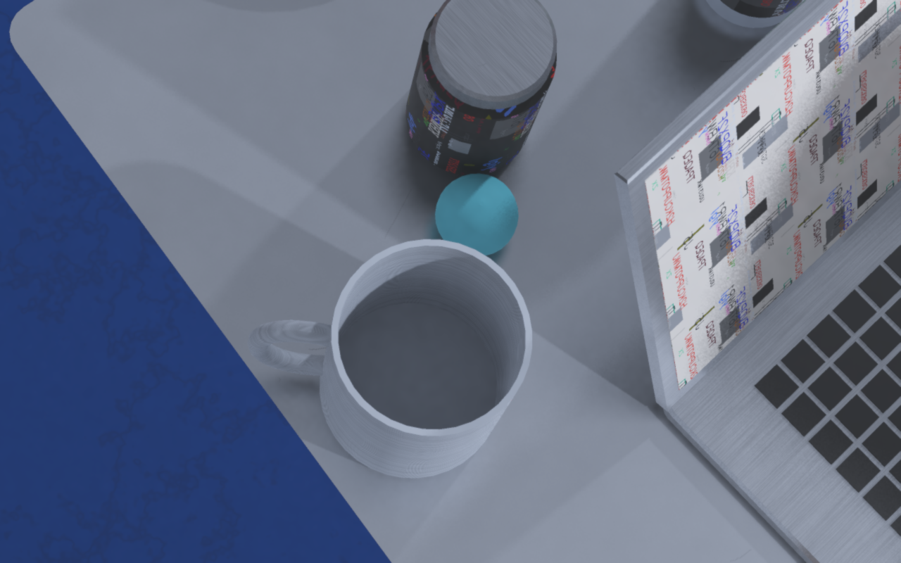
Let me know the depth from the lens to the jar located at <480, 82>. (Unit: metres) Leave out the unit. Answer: 1.054
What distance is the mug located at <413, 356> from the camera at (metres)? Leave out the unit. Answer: 1.134
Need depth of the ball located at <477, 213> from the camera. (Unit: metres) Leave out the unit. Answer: 1.117
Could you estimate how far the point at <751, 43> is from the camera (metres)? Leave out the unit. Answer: 1.198
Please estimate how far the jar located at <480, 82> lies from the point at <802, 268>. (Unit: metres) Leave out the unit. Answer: 0.203
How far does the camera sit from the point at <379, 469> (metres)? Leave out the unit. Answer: 1.116
